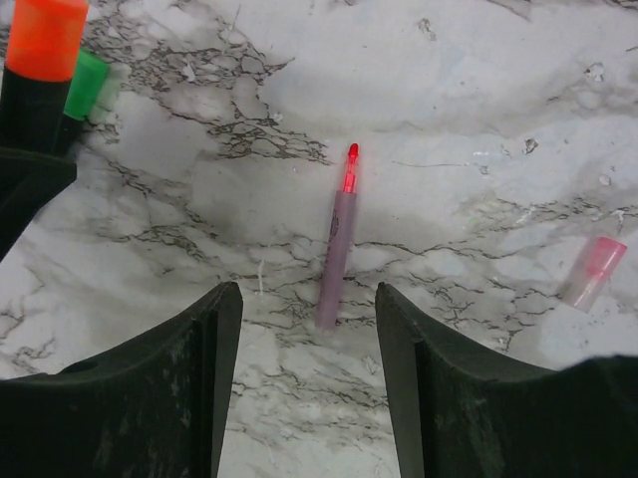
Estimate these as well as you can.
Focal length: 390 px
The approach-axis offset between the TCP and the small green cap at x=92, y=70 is 12.1 cm.
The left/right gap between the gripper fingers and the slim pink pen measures 1.7 cm to the right.
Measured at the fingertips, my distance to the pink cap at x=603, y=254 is 16.2 cm.
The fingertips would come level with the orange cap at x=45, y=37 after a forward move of 7.8 cm.
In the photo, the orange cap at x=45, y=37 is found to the left of the gripper.
